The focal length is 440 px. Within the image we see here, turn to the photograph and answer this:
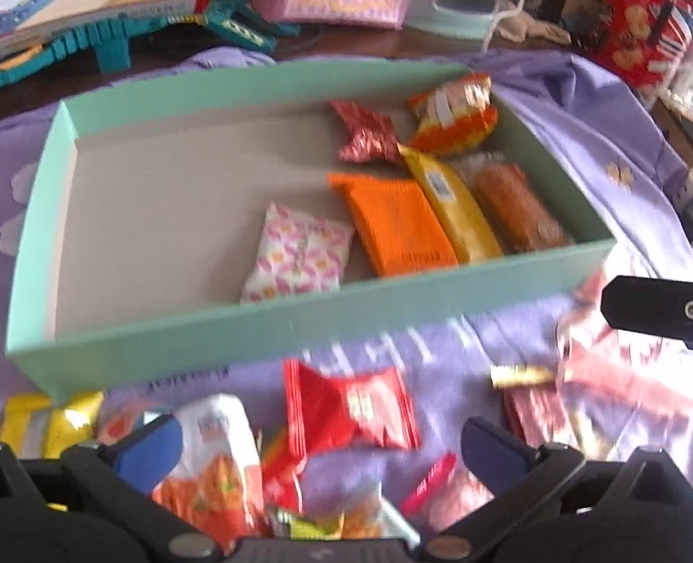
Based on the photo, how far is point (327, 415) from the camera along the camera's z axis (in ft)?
0.677

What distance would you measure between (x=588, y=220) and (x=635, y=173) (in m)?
0.236

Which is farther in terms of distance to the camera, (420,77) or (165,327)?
(420,77)

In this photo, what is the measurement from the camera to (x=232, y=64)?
0.410m

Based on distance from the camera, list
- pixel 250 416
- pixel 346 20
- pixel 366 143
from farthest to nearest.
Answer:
pixel 346 20, pixel 366 143, pixel 250 416

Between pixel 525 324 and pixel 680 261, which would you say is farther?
pixel 680 261

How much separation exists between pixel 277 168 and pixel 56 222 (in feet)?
0.579

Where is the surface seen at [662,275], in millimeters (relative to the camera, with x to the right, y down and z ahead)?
(313, -13, 349)

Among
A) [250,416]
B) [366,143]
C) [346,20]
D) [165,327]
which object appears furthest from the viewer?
[346,20]

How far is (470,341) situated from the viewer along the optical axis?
0.271 m

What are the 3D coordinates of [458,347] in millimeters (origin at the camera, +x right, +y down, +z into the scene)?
(71, 41, 267)

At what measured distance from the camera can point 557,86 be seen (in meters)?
0.510

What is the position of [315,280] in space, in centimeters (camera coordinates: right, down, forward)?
(-1.9, -0.1, 26.2)

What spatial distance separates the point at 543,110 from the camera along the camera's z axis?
0.485m

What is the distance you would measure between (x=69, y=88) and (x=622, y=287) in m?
0.537

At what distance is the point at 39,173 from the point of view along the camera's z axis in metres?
0.234

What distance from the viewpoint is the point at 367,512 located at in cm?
18.6

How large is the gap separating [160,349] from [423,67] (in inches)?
13.75

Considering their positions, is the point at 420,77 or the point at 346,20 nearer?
the point at 420,77

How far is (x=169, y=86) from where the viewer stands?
12.67 inches

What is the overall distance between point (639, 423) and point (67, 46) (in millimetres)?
626

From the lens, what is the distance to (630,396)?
0.257 m

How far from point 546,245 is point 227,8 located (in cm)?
44.7
